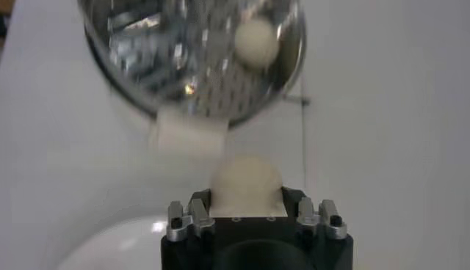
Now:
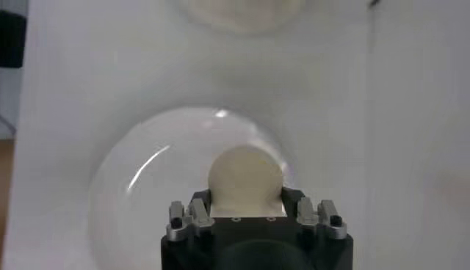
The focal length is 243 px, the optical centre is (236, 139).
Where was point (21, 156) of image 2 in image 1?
out of view
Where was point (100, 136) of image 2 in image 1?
[47, 251]
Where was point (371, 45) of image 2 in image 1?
[304, 138]
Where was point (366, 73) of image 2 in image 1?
[301, 163]
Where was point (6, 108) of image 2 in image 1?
out of view
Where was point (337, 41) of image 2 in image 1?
[274, 138]
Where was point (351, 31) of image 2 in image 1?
[286, 129]
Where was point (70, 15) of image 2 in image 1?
[26, 137]
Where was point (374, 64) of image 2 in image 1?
[307, 156]
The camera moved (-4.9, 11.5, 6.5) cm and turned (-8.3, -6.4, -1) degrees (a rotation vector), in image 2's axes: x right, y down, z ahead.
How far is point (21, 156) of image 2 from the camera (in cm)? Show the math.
Same point in image 1: out of view, so can't triangulate
Depth by eye ≈ 32.3 cm
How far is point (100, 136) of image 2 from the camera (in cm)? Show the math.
Same point in image 1: (47, 251)
Lens distortion: small
With the camera's turn undone = (47, 251) rotated by (8.3, 6.4, 1) degrees = (94, 202)
Shift in y = 202 - 136 = 66 px
Pixels from centre = 202 - 139 = 63 px
Depth = (focal length · move down - pixels from centre · move ahead) / shift = (243 · 11.5 - 63 · 6.5) / 66 = (2794.5 - 409.5) / 66 = 2385 / 66 = 36.1 cm
